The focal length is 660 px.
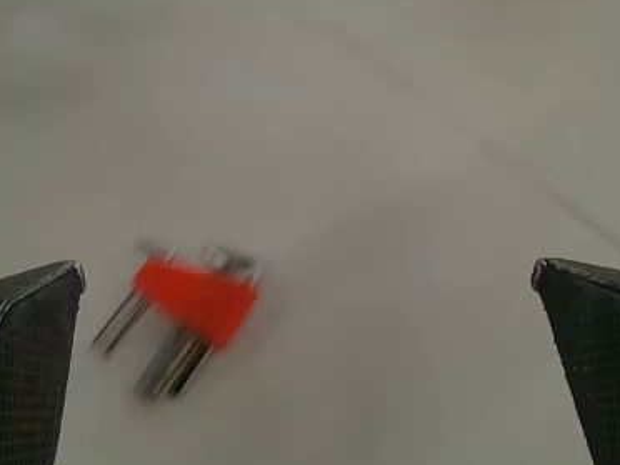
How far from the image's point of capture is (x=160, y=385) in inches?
9.53

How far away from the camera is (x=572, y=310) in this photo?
9.8 centimetres

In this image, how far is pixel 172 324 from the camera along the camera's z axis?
0.857ft

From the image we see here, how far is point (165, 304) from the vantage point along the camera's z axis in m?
0.259

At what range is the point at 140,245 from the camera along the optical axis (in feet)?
0.934

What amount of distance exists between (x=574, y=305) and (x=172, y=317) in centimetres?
18.9

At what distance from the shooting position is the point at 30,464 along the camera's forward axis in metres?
0.074

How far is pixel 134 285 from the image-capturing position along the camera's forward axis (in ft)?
0.878

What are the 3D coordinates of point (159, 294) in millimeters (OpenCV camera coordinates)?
(-61, 25, 262)

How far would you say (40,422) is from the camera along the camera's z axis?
0.078 meters

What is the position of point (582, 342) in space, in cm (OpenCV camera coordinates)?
(3.7, 1.5, 9.5)

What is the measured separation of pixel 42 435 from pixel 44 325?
1.4 cm

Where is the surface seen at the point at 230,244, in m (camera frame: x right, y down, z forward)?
(-0.036, 0.005, 0.293)

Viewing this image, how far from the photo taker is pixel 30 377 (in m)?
0.075
